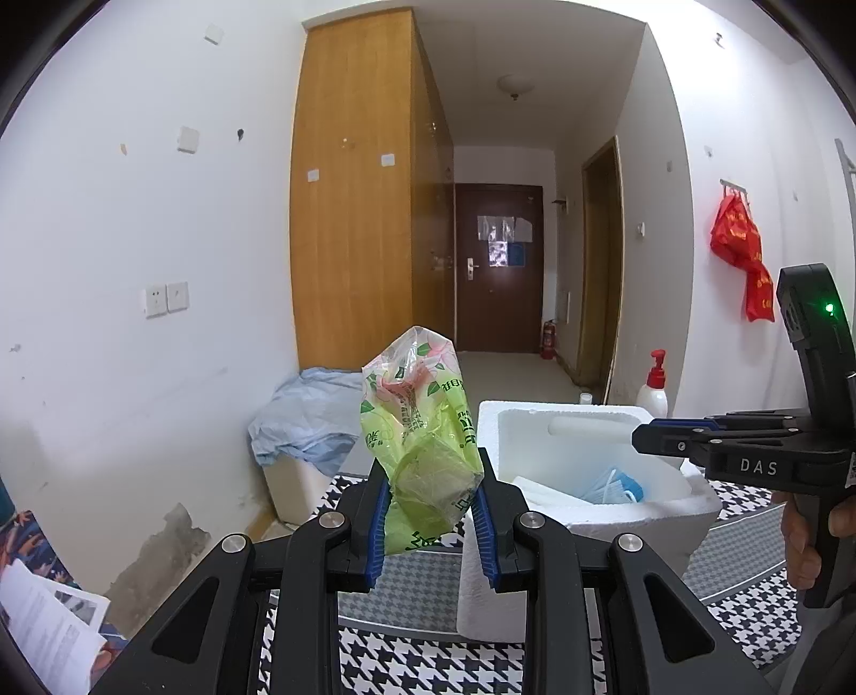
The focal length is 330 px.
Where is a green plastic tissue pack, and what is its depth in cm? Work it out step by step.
Location: (420, 428)
Endpoints: (367, 447), (473, 427)
Apparent size = sqrt((473 - 367)^2 + (447 - 427)^2) = 108 px
True size: about 3.6 cm
Distance from the camera = focal length * true size / apparent size = 330 * 3.6 / 108 = 11.0 cm
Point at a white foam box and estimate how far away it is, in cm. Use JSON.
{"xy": [499, 610], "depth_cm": 19.1}
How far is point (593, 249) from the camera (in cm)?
242.5
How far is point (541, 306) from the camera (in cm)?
373.0
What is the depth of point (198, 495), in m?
0.850
